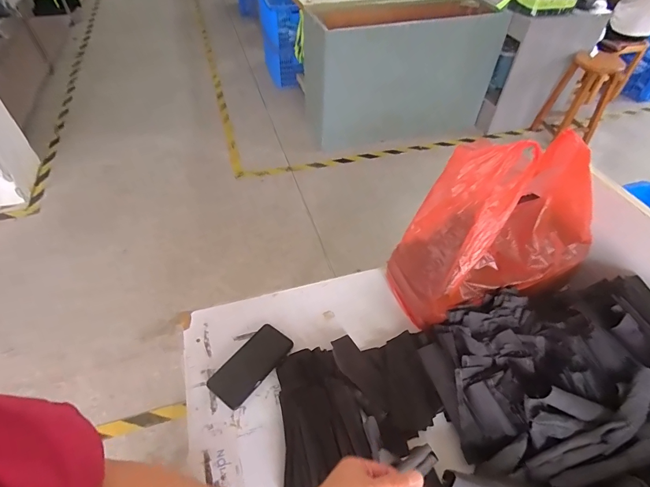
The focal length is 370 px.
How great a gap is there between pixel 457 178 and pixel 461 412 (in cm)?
40.2

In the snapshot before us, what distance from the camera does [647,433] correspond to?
54.1 cm

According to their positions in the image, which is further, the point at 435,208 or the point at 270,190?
the point at 270,190

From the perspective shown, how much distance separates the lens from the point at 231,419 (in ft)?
2.125

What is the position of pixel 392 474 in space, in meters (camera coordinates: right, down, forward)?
(0.072, 0.248, 0.393)

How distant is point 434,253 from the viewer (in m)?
0.707

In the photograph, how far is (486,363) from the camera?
633mm

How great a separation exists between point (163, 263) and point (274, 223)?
25.03 inches

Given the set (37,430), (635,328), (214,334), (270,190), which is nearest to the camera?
(37,430)

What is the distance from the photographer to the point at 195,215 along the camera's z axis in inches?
83.64

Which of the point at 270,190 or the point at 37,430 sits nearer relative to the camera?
the point at 37,430

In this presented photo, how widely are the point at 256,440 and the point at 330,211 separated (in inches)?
65.32

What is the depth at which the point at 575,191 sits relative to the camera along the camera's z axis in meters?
0.628

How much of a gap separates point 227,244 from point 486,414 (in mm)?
1664

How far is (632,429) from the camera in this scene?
534 millimetres

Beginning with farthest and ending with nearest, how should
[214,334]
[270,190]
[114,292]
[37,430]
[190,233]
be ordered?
[270,190]
[190,233]
[114,292]
[214,334]
[37,430]

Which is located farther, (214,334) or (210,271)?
(210,271)

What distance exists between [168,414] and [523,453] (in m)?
1.234

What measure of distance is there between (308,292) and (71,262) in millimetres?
1654

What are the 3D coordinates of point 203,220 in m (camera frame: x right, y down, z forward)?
(-0.705, -0.135, 2.118)

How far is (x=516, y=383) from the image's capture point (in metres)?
0.608

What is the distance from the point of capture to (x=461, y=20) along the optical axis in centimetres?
243.2

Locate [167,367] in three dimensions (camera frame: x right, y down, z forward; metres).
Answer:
(-0.642, 0.504, 1.490)
